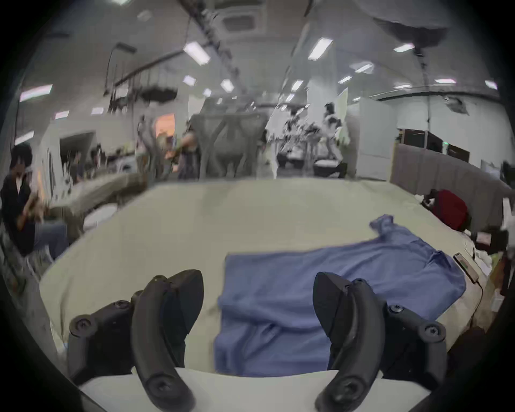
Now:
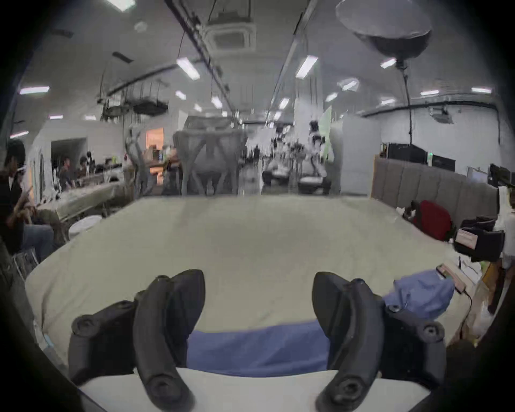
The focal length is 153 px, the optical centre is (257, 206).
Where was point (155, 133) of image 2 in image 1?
[165, 119]
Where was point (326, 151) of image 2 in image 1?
[342, 134]
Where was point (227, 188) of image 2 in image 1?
[247, 171]
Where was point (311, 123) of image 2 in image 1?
[327, 106]
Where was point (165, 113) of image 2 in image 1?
[175, 100]
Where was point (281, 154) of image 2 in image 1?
[295, 137]
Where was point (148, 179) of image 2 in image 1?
[163, 164]
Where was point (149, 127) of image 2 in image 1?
[159, 114]
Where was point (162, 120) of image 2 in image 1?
[172, 107]
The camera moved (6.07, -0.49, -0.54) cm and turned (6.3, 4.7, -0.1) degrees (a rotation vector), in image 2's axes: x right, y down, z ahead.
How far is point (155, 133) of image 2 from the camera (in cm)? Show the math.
In image 1: (165, 119)
Lens distortion: too large to triangulate
Depth by eye ≈ 531.2 cm
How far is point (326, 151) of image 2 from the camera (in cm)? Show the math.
In image 1: (342, 134)
Lens distortion: too large to triangulate
Depth by eye ≈ 335.2 cm
